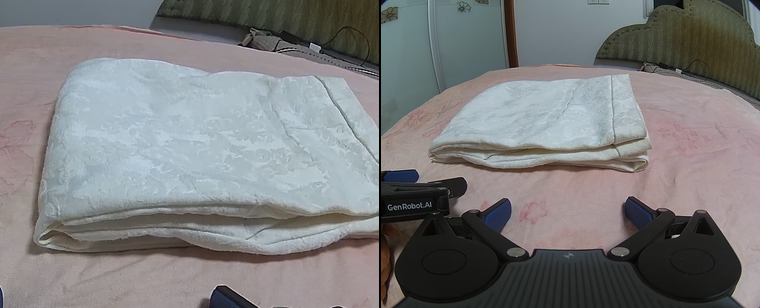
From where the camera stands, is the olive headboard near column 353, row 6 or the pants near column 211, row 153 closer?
the pants

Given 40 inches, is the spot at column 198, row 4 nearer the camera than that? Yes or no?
no

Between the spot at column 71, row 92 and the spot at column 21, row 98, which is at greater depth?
the spot at column 21, row 98

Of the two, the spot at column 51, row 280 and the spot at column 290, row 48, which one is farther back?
the spot at column 290, row 48

